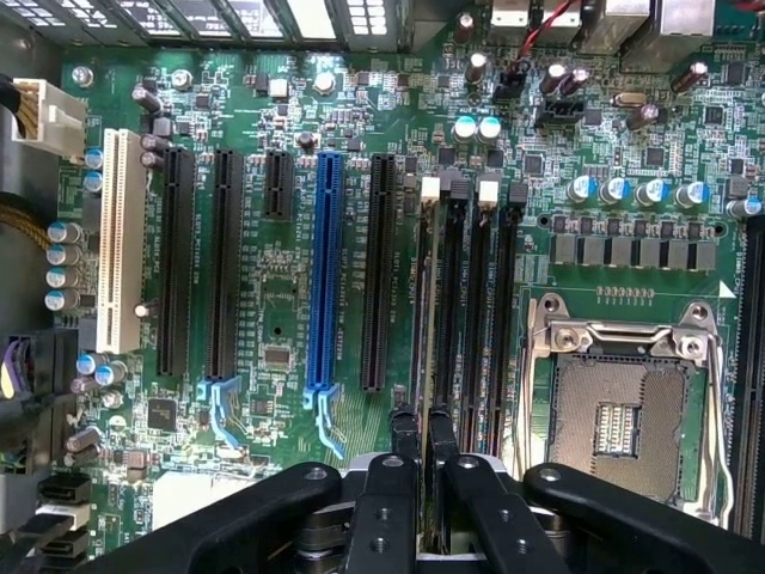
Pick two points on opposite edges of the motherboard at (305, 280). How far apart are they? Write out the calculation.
Physical span ≈ 27.2 cm
Edges: (51, 293), (745, 260)
Span in pixels = √((745 - 51)² + (293 - 260)²) = 695 px
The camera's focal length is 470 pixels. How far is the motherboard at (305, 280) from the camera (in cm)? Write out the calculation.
Depth = focal length · physical span / span in pixels = 470 · 27.2 / 695 = 18.4 cm
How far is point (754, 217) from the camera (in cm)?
17.4
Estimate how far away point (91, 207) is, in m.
0.191
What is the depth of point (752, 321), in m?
0.178
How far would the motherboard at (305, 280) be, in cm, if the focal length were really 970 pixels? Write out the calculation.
Depth = focal length · physical span / span in pixels = 970 · 27.2 / 695 = 38.0 cm
